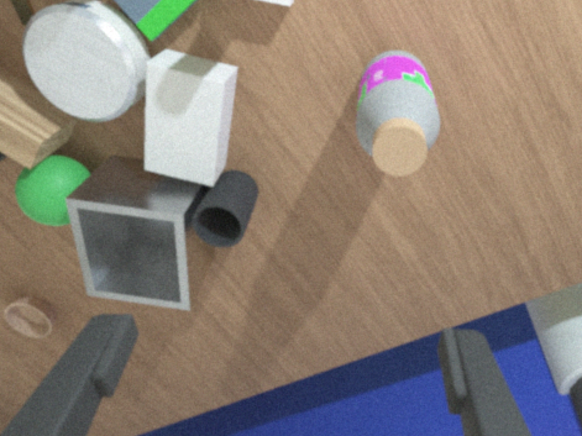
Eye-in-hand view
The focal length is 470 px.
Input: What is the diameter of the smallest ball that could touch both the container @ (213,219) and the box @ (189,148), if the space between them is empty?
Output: 0.4 cm
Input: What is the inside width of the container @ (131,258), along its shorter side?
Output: 7.6 cm
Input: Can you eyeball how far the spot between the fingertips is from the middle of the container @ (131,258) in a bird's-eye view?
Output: 22.8 cm
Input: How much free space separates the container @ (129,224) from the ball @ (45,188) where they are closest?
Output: 0.8 cm
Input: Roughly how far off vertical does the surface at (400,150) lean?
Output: 90°
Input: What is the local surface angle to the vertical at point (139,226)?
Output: 90°
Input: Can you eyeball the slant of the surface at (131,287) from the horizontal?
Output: 90°
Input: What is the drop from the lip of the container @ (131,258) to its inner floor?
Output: 6.8 cm
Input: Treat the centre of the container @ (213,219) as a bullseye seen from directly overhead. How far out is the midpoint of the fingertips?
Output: 16.2 cm
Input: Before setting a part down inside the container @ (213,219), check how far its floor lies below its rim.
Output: 5.5 cm
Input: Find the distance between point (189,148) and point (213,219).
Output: 7.0 cm
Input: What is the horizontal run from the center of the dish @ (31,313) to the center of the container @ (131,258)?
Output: 23.2 cm
